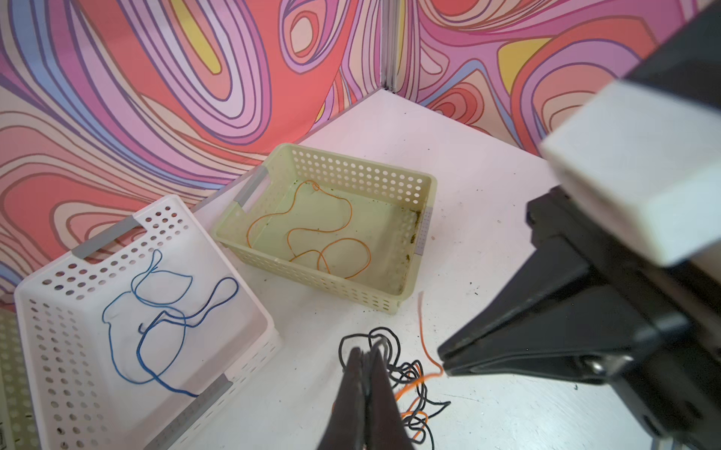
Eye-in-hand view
What distance is there between the spot at pixel (142,81) and the spot at pixel (630,350)? (Unit: inches)
Around 22.7 inches.
How far does the camera sit from the spot at pixel (504,431)? (Unit: inches)
Around 11.4 inches.
How far back from the lens is the spot at pixel (584,23)? (Unit: inches)
Around 16.9 inches.
